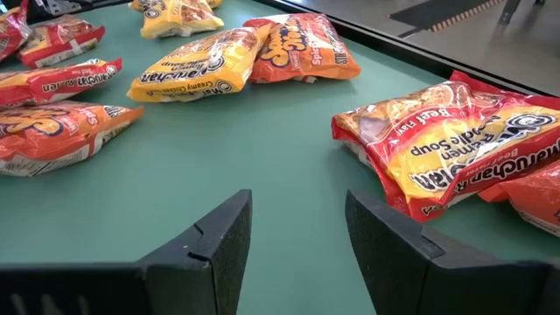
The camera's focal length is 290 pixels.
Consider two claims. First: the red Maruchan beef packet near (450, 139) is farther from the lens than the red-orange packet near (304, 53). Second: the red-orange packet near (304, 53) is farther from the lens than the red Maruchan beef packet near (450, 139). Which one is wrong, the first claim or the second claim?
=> the first claim
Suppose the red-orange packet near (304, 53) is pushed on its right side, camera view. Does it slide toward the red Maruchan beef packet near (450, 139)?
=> no
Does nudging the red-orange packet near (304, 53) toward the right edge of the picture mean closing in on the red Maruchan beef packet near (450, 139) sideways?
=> yes
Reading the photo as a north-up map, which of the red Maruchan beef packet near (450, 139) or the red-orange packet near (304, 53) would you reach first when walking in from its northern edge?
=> the red-orange packet
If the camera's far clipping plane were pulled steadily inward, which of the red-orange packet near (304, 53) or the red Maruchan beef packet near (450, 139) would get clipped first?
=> the red-orange packet
